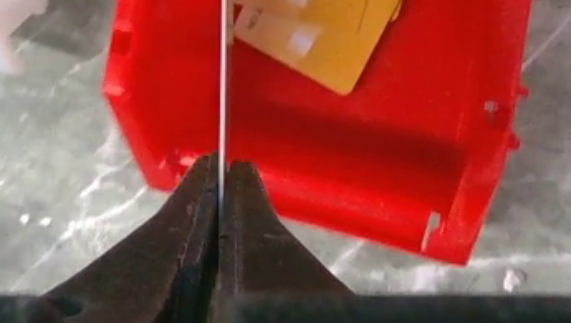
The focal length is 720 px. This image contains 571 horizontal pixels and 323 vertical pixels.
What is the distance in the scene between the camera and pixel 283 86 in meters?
0.284

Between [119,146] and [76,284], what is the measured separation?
0.234m

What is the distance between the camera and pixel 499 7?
0.630 feet

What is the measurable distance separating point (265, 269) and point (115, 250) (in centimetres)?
2.1

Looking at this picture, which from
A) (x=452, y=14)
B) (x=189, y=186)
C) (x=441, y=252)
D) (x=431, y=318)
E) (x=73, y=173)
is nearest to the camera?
(x=431, y=318)

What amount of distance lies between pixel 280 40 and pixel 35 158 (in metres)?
0.126

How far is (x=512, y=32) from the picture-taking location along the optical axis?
192 millimetres

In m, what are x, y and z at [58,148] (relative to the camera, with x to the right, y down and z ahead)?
(-0.101, -0.006, 0.317)

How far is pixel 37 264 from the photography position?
1.073 feet

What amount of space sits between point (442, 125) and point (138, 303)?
0.213 metres

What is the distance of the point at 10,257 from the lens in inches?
13.00

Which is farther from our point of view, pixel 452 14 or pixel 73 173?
pixel 73 173

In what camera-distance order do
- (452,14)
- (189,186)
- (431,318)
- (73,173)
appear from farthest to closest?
(73,173)
(452,14)
(189,186)
(431,318)

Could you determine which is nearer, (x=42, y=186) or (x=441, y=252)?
(x=441, y=252)

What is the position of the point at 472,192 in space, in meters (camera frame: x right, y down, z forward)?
(0.053, 0.008, 0.208)

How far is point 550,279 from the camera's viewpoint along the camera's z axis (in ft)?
0.904

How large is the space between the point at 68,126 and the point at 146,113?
0.094 meters

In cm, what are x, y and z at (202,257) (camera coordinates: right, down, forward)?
(-1.0, 1.2, 9.1)

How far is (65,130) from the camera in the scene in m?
0.314

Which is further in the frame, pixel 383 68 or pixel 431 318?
pixel 383 68

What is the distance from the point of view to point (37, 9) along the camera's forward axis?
29.7 centimetres

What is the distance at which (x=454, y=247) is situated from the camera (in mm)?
238

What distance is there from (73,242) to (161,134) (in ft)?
0.329
